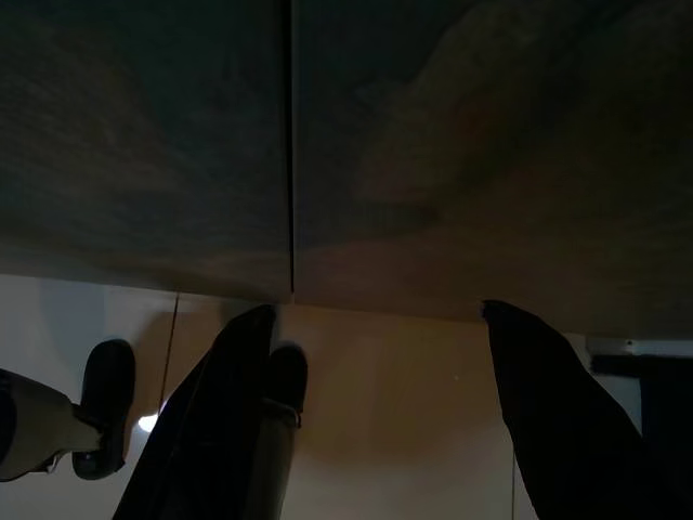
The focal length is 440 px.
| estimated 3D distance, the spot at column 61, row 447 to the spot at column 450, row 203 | 0.51 metres |
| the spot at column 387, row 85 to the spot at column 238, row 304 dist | 0.61 metres |
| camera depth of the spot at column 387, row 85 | 0.09 metres |
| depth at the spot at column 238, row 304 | 0.67 metres |
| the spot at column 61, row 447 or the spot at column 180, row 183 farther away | The spot at column 61, row 447 |
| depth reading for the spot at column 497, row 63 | 0.08 metres |
